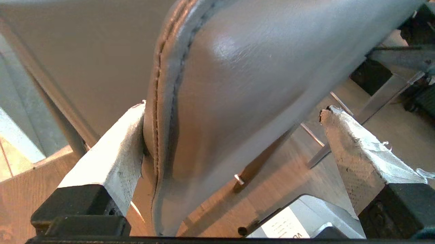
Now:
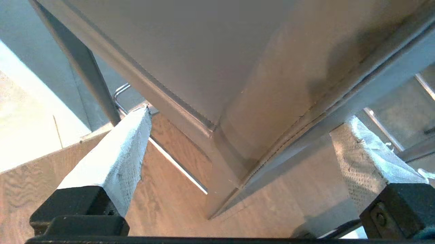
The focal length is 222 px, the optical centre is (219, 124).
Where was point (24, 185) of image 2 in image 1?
out of view
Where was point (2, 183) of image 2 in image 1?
out of view
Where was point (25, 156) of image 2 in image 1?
out of view
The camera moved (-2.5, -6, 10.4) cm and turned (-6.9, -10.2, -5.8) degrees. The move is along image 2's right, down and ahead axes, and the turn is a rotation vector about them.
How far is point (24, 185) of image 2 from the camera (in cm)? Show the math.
Same point in image 1: out of view, so can't triangulate
Depth ≈ 64.0 cm
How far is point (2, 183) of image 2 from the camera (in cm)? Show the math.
Same point in image 1: out of view, so can't triangulate
Depth ≈ 63.6 cm
